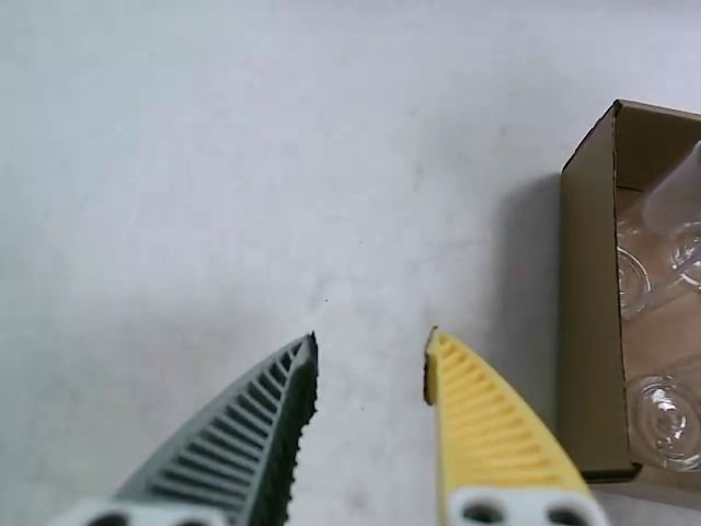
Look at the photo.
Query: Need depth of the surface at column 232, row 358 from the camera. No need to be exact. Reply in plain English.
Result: That's 20 cm.
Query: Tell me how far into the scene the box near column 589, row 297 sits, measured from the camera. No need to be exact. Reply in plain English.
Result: Roughly 20 cm.
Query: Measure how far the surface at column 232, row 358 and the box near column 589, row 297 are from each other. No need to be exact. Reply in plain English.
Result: ~15 cm
